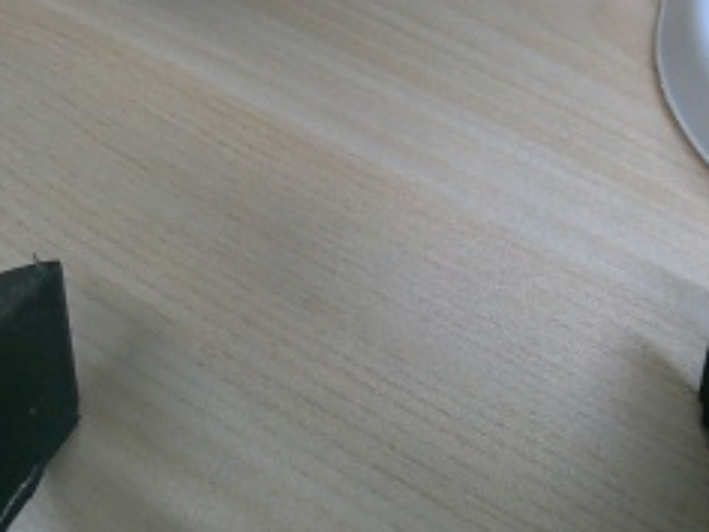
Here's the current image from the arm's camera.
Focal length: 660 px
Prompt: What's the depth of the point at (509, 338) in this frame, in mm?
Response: 103 millimetres

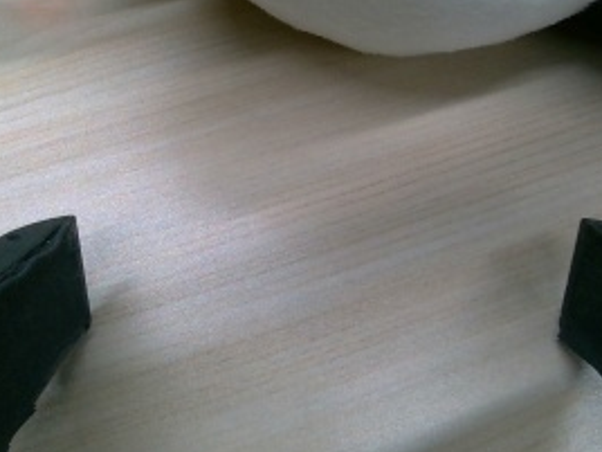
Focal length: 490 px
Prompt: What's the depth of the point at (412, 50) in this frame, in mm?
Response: 100 millimetres

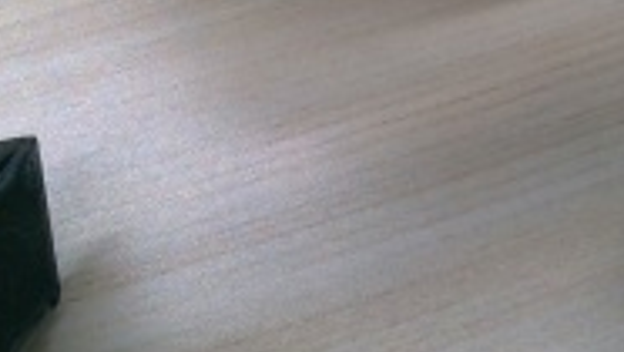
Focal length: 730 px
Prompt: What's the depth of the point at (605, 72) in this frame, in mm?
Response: 109 millimetres

